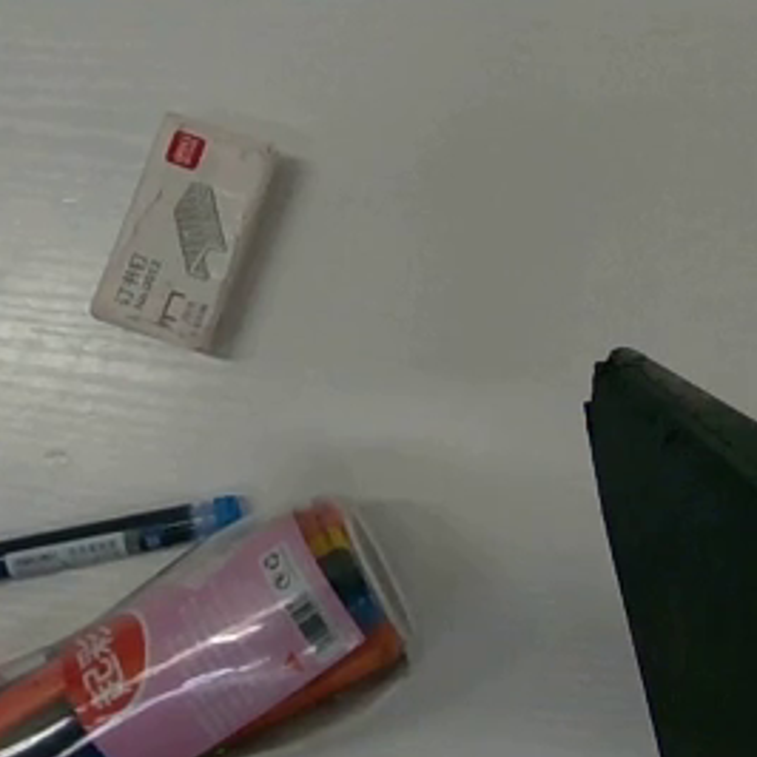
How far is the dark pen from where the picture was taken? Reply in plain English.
The distance between the lens and the dark pen is 0.269 m.

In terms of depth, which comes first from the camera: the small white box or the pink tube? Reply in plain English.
For the small white box versus the pink tube, closer to the camera is the pink tube.

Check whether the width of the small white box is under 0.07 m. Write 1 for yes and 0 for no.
1

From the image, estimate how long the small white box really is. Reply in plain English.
From one end to the other, the small white box is roughly 0.054 m.

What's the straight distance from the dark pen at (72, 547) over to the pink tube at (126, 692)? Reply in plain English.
The direct distance between the dark pen and the pink tube works out to 0.047 m.

